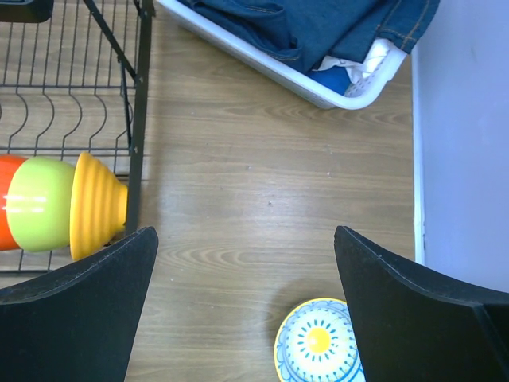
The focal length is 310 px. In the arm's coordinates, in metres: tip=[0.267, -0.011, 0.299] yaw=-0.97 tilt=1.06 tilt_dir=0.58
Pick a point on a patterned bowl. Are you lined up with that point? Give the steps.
Patterned bowl: at (315, 348)
Spot straight below the gripper: (243, 245)
Error right in the picture ≈ 0.092 m
Error up in the picture ≈ -0.131 m
Picture right, in the arm's axes = (cos(yaw), sin(yaw)) = (cos(-0.97), sin(-0.97)) = (0.565, -0.825)
Picture up, in the arm's axes = (-sin(yaw), cos(yaw)) = (0.825, 0.565)
Move = error right × picture right + error up × picture up = 0.092 × (0.565, -0.825) + (-0.131) × (0.825, 0.565) = (-0.056, -0.150) m
New position = tip + move = (0.267, -0.011) + (-0.056, -0.150) = (0.211, -0.161) m
Length of the move = √((-0.056)² + (-0.150)²) = 0.160 m
Lined up (within 0.02 m)? 0.160 ≥ 0.02, so no
